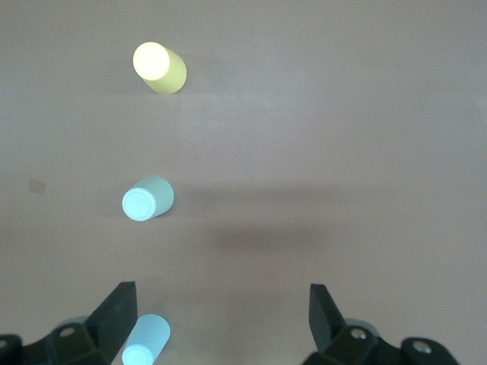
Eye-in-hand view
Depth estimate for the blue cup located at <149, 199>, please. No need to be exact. about 479 mm
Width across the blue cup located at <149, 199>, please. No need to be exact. about 64 mm
